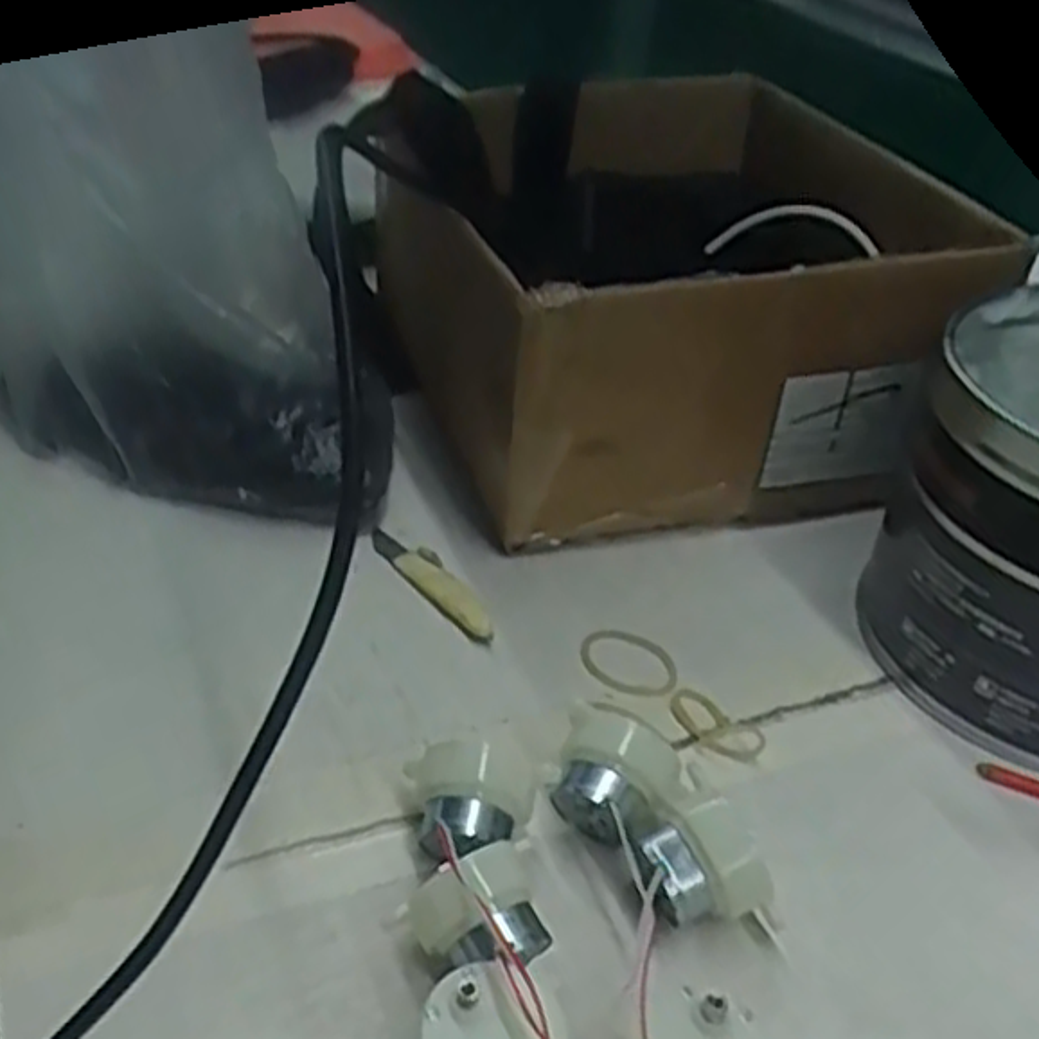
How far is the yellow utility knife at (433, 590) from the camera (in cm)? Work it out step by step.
Opposite edges: (375, 527), (492, 639)
True size across the view ~ 5.8 cm
Apparent size = sqrt((492 - 375)**2 + (639 - 527)**2) = 162 px
Focal length ~ 1160 px
Depth = focal length * true size / apparent size = 1160 * 5.8 / 162 = 41.5 cm
